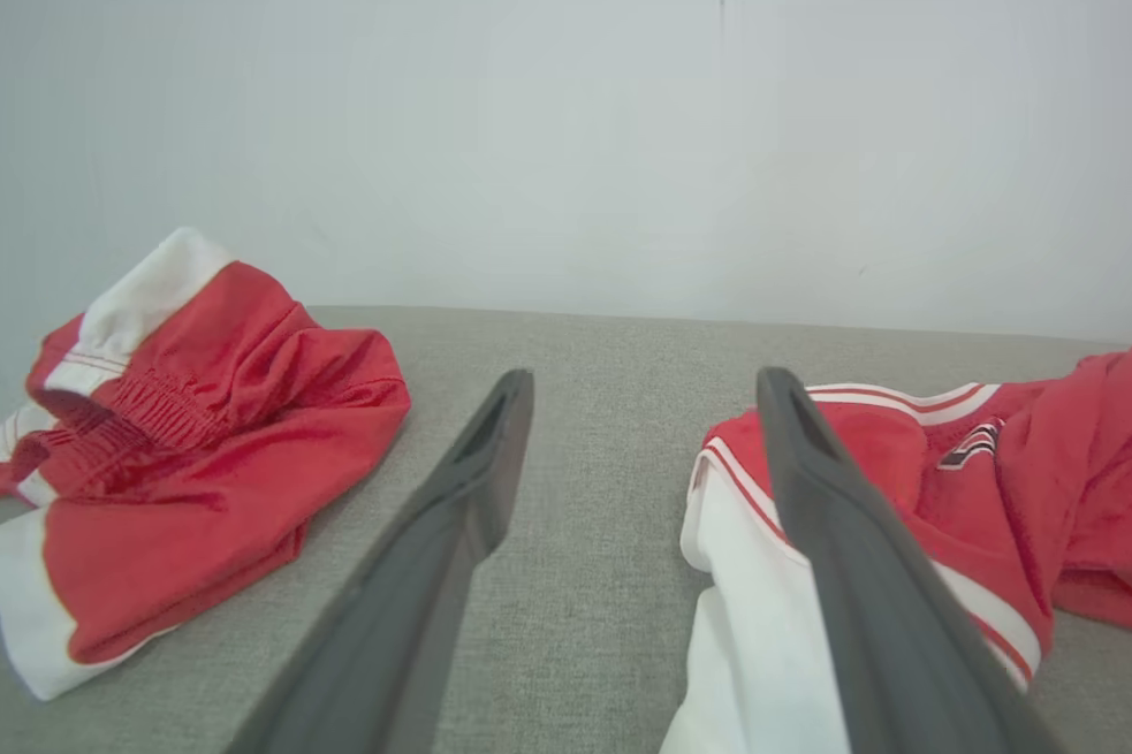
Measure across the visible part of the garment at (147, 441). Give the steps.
Real span ≈ 12.8 cm
Edge pixels: (58, 330), (258, 577)
Span in the image = √((258 - 58)² + (577 - 330)²) = 318 px
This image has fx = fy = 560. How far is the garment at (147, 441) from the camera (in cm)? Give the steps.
Distance from the camera = focal length × real span / span in the image = 560 × 12.8 / 318 = 22.5 cm
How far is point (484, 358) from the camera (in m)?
0.38
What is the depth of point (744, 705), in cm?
17.4
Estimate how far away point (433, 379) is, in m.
0.36
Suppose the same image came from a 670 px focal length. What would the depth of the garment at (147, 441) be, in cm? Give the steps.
Distance from the camera = focal length × real span / span in the image = 670 × 12.8 / 318 = 27.0 cm
